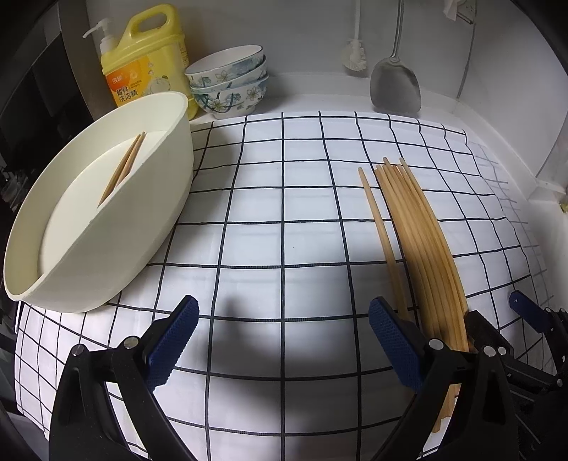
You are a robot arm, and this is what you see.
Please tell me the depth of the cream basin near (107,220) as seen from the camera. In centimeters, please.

9.3 centimeters

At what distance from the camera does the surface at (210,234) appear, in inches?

6.7 inches

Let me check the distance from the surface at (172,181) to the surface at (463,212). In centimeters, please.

27.7 centimeters

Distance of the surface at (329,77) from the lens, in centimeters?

30.7 centimeters

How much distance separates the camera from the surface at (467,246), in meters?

0.153 meters

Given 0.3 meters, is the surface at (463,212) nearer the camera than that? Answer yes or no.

yes

